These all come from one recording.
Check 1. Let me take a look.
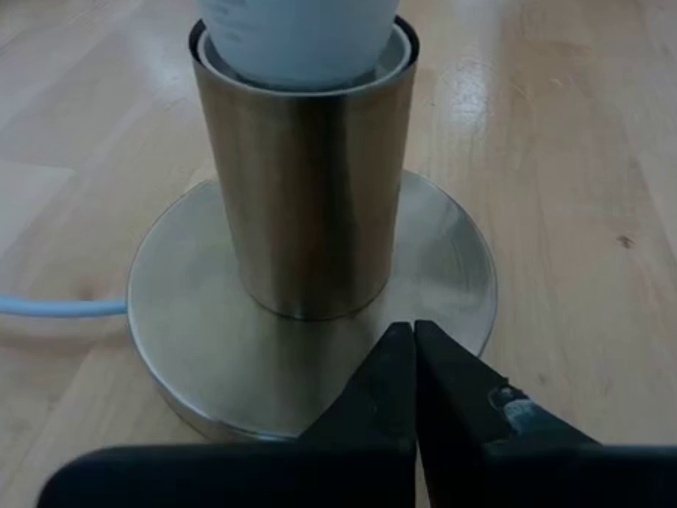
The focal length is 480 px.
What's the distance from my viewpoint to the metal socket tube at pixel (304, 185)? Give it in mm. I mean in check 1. ~92mm
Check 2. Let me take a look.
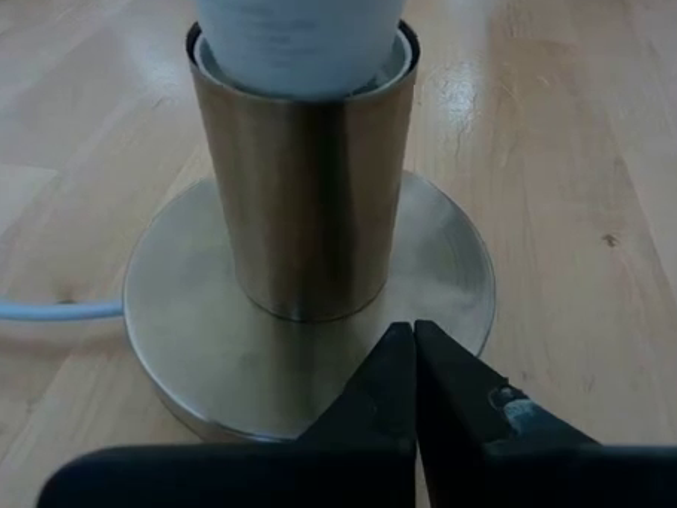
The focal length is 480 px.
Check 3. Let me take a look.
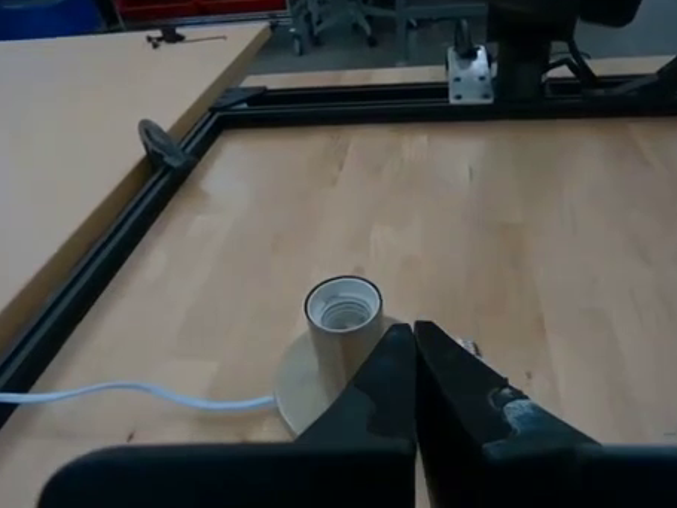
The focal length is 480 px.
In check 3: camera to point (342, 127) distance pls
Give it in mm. ~578mm
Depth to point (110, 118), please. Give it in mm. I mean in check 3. ~681mm
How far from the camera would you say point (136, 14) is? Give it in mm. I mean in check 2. ~270mm
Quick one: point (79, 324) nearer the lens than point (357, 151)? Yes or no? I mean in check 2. no
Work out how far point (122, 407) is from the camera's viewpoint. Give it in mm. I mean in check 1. ~122mm
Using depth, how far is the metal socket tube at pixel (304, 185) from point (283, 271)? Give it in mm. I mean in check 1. ~27mm
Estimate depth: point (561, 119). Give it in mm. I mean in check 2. ~212mm
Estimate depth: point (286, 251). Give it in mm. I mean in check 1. ~107mm
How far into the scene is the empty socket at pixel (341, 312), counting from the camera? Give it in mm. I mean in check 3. ~243mm
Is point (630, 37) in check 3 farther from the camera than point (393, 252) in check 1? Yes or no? yes
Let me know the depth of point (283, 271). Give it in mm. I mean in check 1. ~112mm
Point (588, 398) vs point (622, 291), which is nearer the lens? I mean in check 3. point (588, 398)
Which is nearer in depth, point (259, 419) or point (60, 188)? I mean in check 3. point (259, 419)
